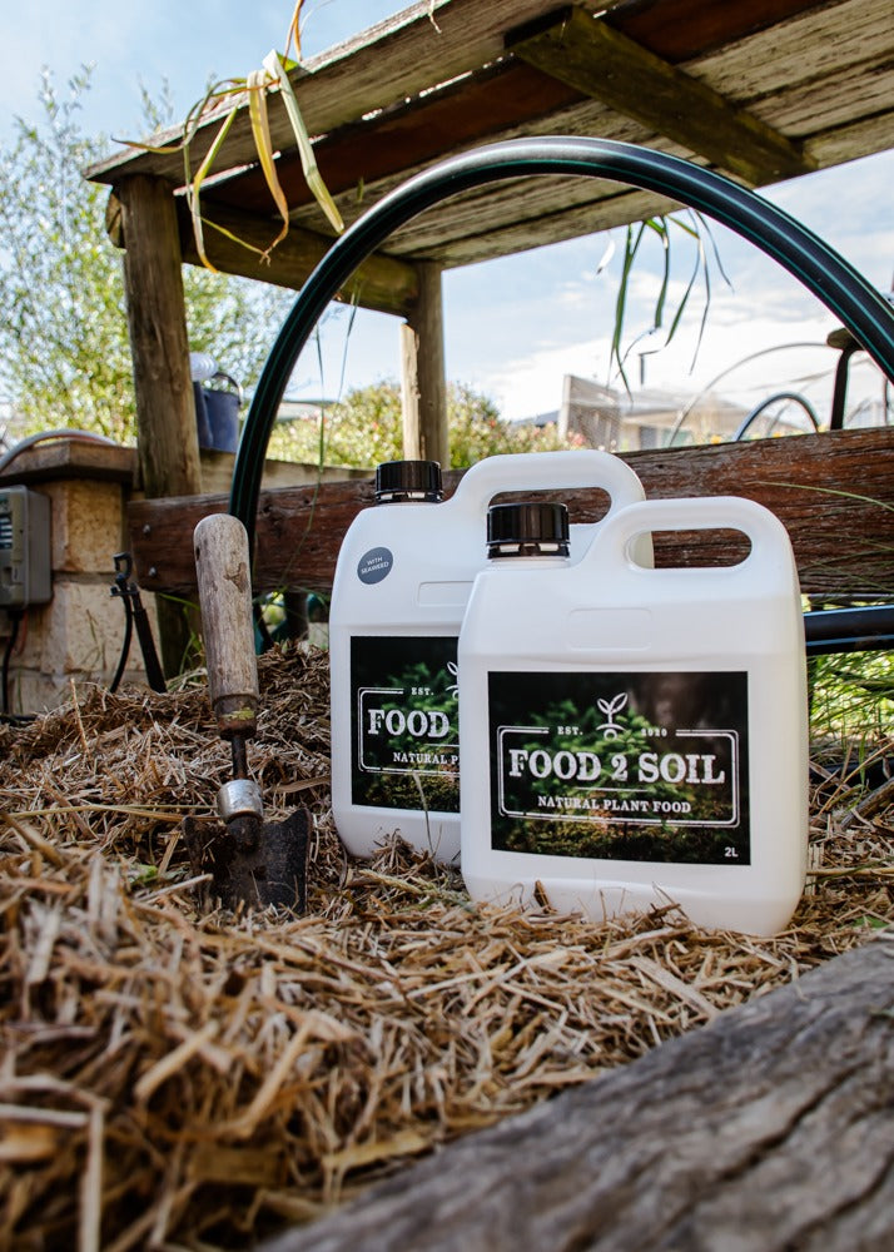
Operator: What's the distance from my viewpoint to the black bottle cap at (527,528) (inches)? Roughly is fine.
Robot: 29 inches.
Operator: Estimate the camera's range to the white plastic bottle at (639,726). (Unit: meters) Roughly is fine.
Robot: 0.73 meters.
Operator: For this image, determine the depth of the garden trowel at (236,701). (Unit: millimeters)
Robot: 832 millimeters.
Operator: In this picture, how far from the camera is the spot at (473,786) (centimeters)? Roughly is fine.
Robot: 75 centimeters.
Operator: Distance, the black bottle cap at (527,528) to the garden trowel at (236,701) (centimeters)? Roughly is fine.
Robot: 21 centimeters.
